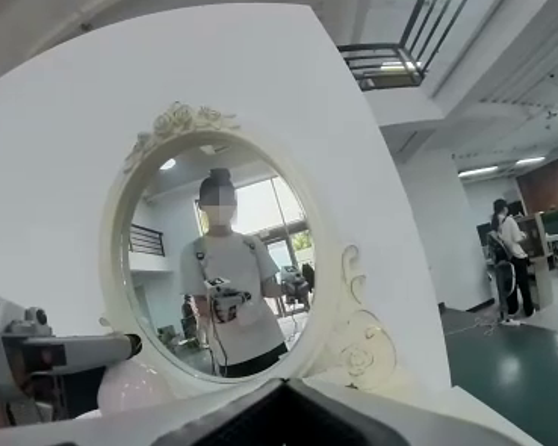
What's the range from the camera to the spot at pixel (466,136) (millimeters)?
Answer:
2864 mm
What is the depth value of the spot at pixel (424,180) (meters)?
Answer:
3.290 m
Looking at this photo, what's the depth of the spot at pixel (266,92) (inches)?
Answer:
21.6 in
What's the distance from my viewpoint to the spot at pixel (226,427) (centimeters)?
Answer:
5.6 cm
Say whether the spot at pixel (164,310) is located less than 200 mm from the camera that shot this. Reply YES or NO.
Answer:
NO
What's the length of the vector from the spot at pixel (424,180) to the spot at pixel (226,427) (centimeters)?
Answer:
405.9 cm
